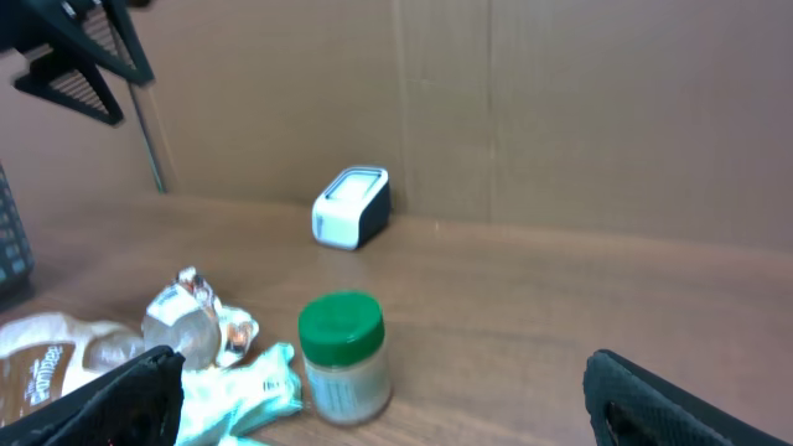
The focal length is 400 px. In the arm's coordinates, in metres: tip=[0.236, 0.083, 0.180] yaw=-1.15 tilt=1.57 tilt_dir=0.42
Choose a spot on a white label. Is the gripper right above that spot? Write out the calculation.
White label: at (175, 304)
Where the gripper would land: below the image
Offset right in the image ~ -0.241 m
Offset up in the image ~ 0.265 m
Image right, in the arm's axes = (cos(yaw), sin(yaw)) = (cos(-1.15), sin(-1.15)) = (0.408, -0.913)
Image up, in the arm's axes = (-sin(yaw), cos(yaw)) = (0.913, 0.408)
Move = offset right * image right + offset up * image up = -0.241 * (0.408, -0.913) + 0.265 * (0.913, 0.408) = (0.144, 0.328) m
Target = tip + move = (0.236, 0.083) + (0.144, 0.328) = (0.380, 0.411) m
Distance to move = sqrt(0.144**2 + 0.328**2) = 0.358 m
Lined up (within 0.02 m)? 0.358 >= 0.02, so no
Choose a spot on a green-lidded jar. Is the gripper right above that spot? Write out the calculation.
Green-lidded jar: at (340, 323)
Where the gripper would land: below the image
Offset right in the image ~ -0.052 m
Offset up in the image ~ 0.171 m
Image right, in the arm's axes = (cos(yaw), sin(yaw)) = (cos(-1.15), sin(-1.15)) = (0.408, -0.913)
Image up, in the arm's axes = (-sin(yaw), cos(yaw)) = (0.913, 0.408)
Move = offset right * image right + offset up * image up = -0.052 * (0.408, -0.913) + 0.171 * (0.913, 0.408) = (0.135, 0.117) m
Target = tip + move = (0.236, 0.083) + (0.135, 0.117) = (0.371, 0.200) m
Distance to move = sqrt(0.135**2 + 0.117**2) = 0.179 m
Lined up (within 0.02 m)? 0.179 >= 0.02, so no
